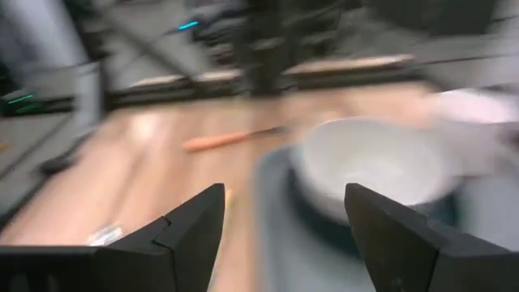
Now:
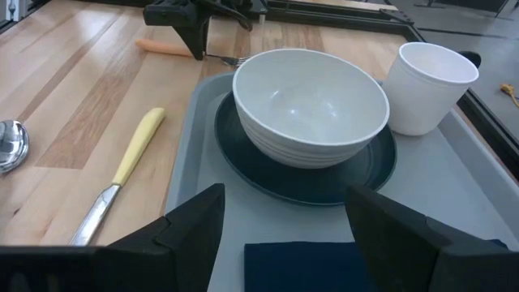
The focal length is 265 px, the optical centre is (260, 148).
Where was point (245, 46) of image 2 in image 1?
[282, 119]
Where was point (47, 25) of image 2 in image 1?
[112, 134]
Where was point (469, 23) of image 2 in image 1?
[469, 49]
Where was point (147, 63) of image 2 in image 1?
[202, 151]
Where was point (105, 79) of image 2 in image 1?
[170, 172]
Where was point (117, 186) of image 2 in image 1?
hidden
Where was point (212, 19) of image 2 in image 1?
[246, 101]
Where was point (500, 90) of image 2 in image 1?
out of view
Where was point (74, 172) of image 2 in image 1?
hidden
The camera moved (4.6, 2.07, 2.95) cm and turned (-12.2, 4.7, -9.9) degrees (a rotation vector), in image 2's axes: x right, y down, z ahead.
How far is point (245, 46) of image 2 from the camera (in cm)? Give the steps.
Same point in image 1: (282, 119)
Lens distortion: small
Without the rotation = (282, 119) rotated by (12.2, -4.7, 9.9) degrees = (271, 63)
Shift in x = 271 - 245 = 26 px
Pixels from centre = 271 - 260 = 11 px
Depth = (focal length × move right - pixels from centre × move ahead) / shift = (265 × 4.6 - 11 × 2.95) / 26 = (1219 - 32.45) / 26 = 1186.55 / 26 = 45.6 cm
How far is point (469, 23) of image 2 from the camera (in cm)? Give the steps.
Same point in image 1: (469, 49)
Lens distortion: small
Without the rotation = (469, 49) rotated by (12.2, -4.7, 9.9) degrees = (471, 26)
Shift in y = 26 - 23 = 3 px, too small to triangulate
Depth by eye ≈ 310.5 cm
